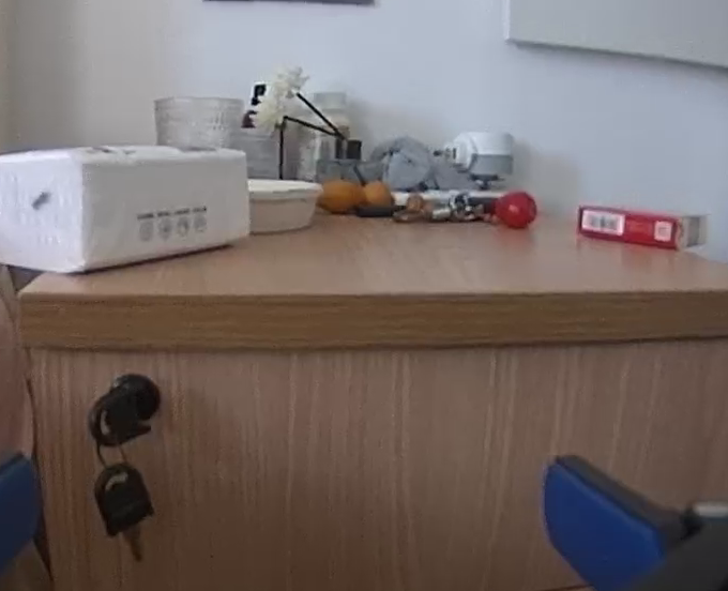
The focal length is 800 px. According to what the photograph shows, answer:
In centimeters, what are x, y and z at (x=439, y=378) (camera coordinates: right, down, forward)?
(3.5, 3.8, 36.6)

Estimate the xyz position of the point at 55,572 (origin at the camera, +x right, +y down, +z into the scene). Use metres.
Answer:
(-0.150, 0.138, 0.354)

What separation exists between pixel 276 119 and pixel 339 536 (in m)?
0.425

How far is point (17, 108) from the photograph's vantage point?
0.707 metres

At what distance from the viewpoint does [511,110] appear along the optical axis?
818 millimetres

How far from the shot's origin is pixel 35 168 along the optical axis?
0.362 metres

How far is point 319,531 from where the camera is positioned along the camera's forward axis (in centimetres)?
37.3

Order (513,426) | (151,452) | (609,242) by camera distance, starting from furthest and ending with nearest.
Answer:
(609,242) → (513,426) → (151,452)

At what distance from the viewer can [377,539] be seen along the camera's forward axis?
379mm

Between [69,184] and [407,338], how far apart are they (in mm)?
173

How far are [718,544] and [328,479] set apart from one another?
0.294 meters

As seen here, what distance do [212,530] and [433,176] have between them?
44.7cm

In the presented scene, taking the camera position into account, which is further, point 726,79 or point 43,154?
point 726,79

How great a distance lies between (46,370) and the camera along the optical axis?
1.089ft

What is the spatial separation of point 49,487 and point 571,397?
25.5cm

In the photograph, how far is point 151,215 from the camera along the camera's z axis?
393mm

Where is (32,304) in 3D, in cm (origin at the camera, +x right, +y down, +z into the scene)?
(-14.2, 0.4, 32.0)

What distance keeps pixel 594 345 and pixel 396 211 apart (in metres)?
0.309

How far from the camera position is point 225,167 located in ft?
1.458

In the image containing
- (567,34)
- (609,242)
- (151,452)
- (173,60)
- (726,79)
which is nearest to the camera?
(151,452)

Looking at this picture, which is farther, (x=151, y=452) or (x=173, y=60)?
(x=173, y=60)

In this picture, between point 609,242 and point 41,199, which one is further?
point 609,242

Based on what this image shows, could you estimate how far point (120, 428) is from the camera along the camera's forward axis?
32.4 cm
